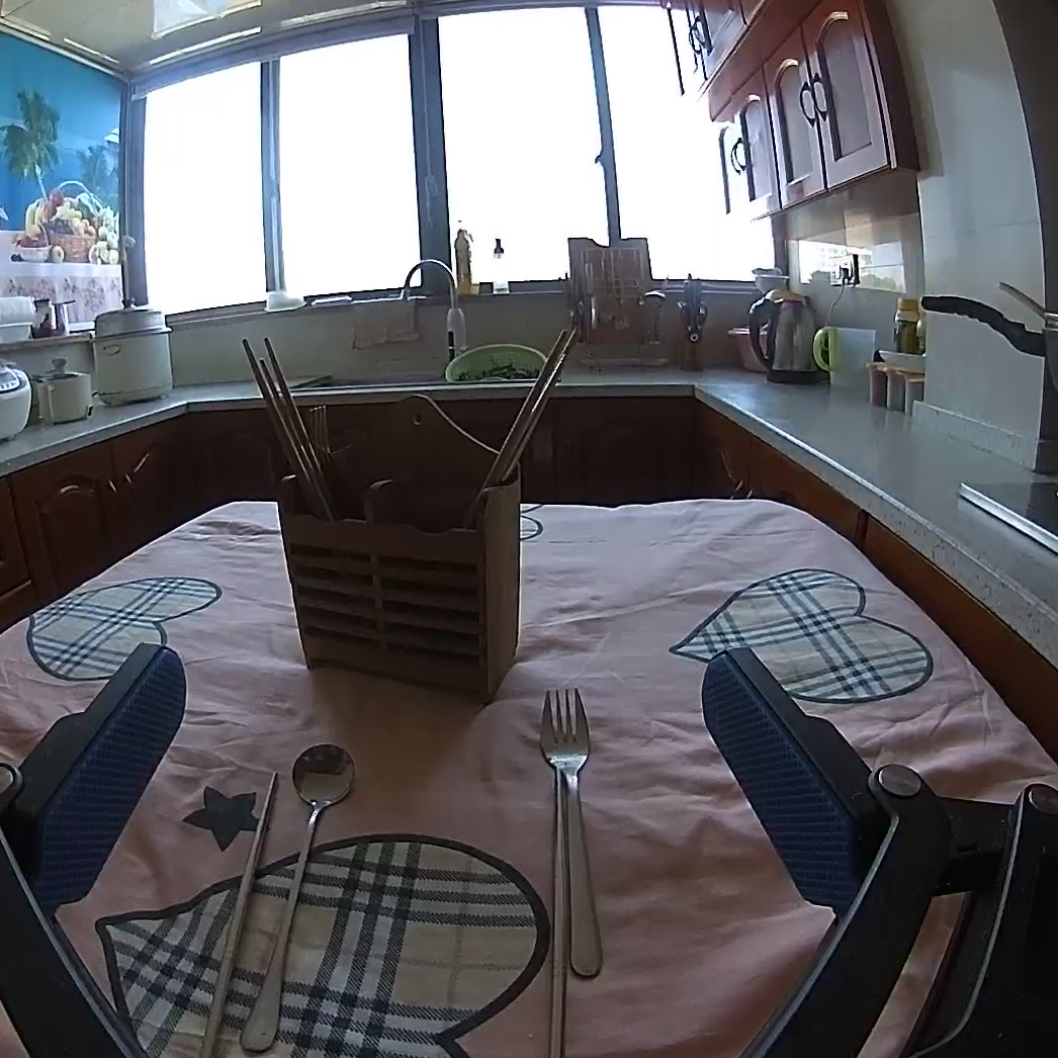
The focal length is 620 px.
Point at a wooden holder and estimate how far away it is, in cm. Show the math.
Location: (389, 597)
Edge pixels: (292, 590), (518, 590)
Apparent size = 518 − 292 = 226 px
Physical size ≈ 15.6 cm
Depth = focal length × physical size / apparent size = 620 × 15.6 / 226 = 42.8 cm
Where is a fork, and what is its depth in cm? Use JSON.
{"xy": [564, 743], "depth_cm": 32.9}
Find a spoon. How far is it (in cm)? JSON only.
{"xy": [323, 775], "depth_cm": 29.6}
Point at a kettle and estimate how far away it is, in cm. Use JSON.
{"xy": [778, 323], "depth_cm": 149.5}
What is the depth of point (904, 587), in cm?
49.0
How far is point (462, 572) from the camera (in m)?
0.369
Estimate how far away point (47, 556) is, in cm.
118.7
